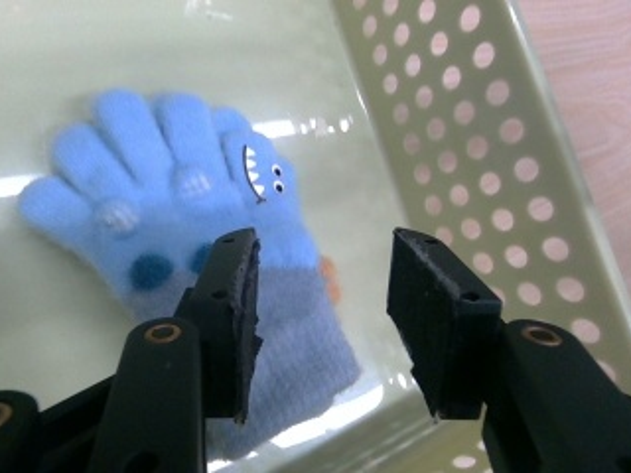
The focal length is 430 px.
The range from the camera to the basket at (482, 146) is 17 cm.
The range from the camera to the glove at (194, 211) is 15 cm.
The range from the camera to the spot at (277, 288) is 15 cm.
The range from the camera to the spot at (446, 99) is 18 cm.
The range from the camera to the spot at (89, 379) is 15 cm.
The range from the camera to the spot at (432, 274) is 9 cm.
